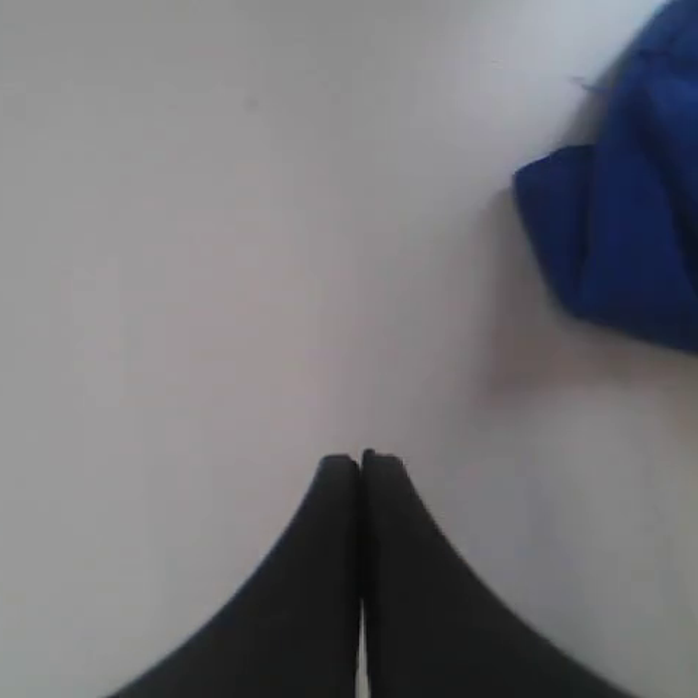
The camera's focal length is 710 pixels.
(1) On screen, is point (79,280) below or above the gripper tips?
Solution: In the frame, point (79,280) is above the gripper tips.
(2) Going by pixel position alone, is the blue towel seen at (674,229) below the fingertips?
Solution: No.
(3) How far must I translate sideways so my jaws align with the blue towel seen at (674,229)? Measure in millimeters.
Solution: Around 137 millimeters to the right.
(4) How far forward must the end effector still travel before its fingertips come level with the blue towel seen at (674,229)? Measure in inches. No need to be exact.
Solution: Approx. 8 inches.
